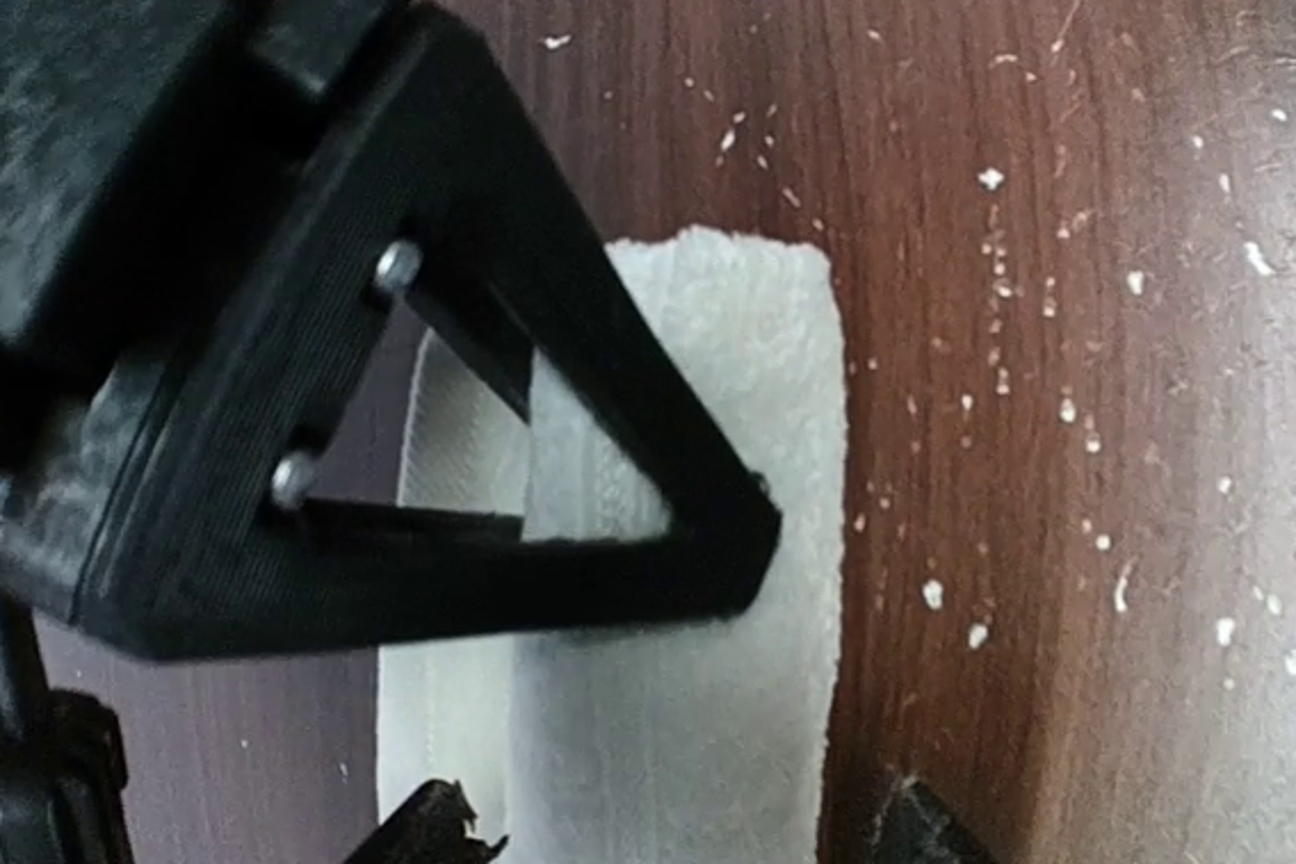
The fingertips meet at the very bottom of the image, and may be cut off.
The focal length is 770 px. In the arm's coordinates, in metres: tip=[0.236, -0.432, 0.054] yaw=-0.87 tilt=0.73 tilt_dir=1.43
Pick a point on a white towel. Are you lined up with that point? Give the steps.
White towel: pixel (660, 753)
Where the gripper would land if lowered vertically: (770, 758)
Error right in the image ≈ -0.018 m
Error up in the image ≈ 0.001 m
Image right, in the arm's axes = (cos(yaw), sin(yaw)) = (cos(-0.87), sin(-0.87)) = (0.645, -0.764)
Image up, in the arm's axes = (-sin(yaw), cos(yaw)) = (0.764, 0.645)
Move = error right × image right + error up × image up = -0.018 × (0.645, -0.764) + 0.001 × (0.764, 0.645) = (-0.011, 0.014) m
Target = tip + move = (0.236, -0.432) + (-0.011, 0.014) = (0.225, -0.418) m
Distance to move = √((-0.011)² + 0.014²) = 0.018 m
Lined up (within 0.02 m)? 0.018 < 0.02, so yes
